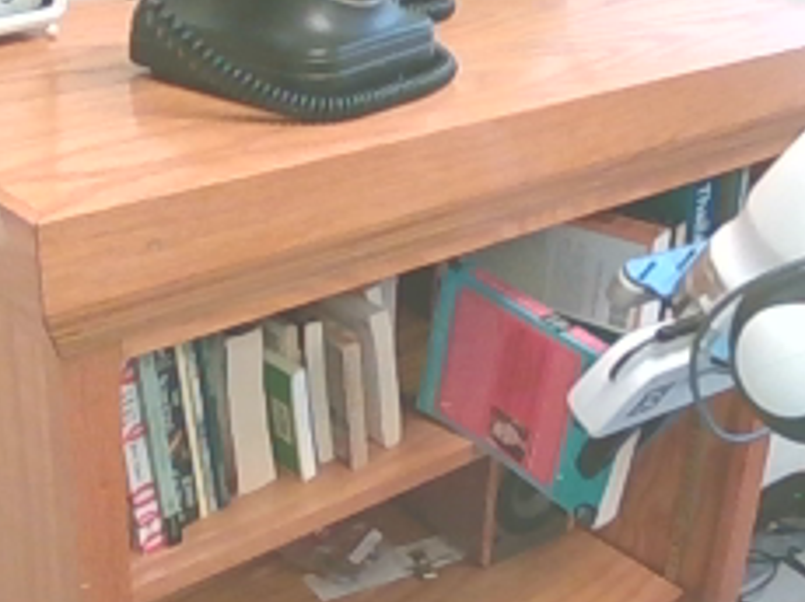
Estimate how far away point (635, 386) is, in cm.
90.1
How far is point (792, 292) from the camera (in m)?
0.77
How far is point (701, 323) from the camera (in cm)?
91.2
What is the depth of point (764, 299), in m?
0.78
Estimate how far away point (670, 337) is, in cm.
89.4
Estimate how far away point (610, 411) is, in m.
0.92
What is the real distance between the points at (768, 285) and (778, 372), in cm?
5.3
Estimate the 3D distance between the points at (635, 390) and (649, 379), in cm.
1.1
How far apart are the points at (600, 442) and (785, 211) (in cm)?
24.9
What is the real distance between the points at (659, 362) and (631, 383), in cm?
2.2
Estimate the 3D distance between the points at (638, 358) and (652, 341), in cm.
1.5
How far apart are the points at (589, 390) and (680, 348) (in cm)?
6.4
